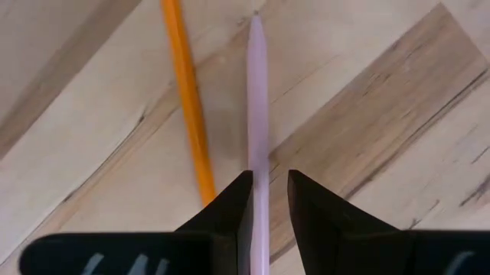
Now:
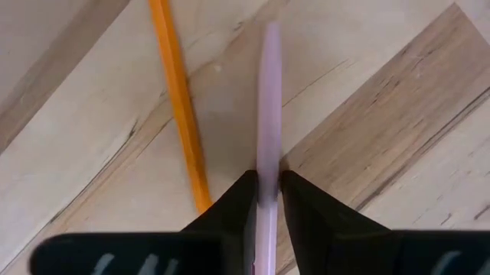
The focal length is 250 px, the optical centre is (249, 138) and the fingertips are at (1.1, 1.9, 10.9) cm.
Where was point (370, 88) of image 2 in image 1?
[362, 81]
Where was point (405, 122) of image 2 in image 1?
[395, 113]
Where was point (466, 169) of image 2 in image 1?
[453, 158]
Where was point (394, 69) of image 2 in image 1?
[384, 64]
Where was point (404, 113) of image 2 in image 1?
[394, 104]
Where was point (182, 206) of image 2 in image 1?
[186, 190]
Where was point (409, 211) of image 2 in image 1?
[398, 197]
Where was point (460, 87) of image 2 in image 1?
[447, 80]
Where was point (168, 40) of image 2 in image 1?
[179, 33]
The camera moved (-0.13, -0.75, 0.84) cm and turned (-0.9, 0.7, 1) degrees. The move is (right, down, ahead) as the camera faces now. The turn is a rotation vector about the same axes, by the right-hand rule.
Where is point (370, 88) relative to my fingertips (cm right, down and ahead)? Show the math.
Match in image 1: (362, 81)
Lens distortion: small
Without the rotation = (362, 81) rotated by (0.9, -0.7, -1) degrees = (358, 75)
Parallax in y = 75 - 88 = -13 px
Pixels from centre = 75 - 138 = -63 px
Depth = (focal length * move down - pixels from centre * move ahead) / parallax = (250 * (-0.75) - (-63) * 0.84) / (-13) = (-187.5 - (-52.92)) / (-13) = -134.58 / (-13) = 10.4 cm
Right of the camera = (x - centre x) * depth / focal length = (370 - 249) * 10.4 / 250 = 5.0 cm
Down from the camera = (y - centre y) * depth / focal length = (88 - 138) * 10.4 / 250 = -2.1 cm
Offset = (right, down, depth) - fingertips = (5.0, -2.1, 10.4) - (1.1, 1.9, 10.9) = (3.9, -4.0, -0.5) cm
Would closing now pinch that exact spot? no
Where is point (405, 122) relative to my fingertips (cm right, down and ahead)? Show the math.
Match in image 1: (395, 113)
Lens distortion: small
Without the rotation = (395, 113) rotated by (0.9, -0.7, -1) degrees = (391, 107)
Parallax in y = 107 - 122 = -15 px
Pixels from centre = 107 - 138 = -31 px
Depth = (focal length * move down - pixels from centre * move ahead) / parallax = (250 * (-0.75) - (-31) * 0.84) / (-15) = (-187.5 - (-26.04)) / (-15) = -161.46 / (-15) = 10.8 cm
Right of the camera = (x - centre x) * depth / focal length = (405 - 249) * 10.8 / 250 = 6.7 cm
Down from the camera = (y - centre y) * depth / focal length = (122 - 138) * 10.8 / 250 = -0.7 cm
Offset = (right, down, depth) - fingertips = (6.7, -0.7, 10.8) - (1.1, 1.9, 10.9) = (5.6, -2.6, -0.1) cm
Would closing now pinch that exact spot? no
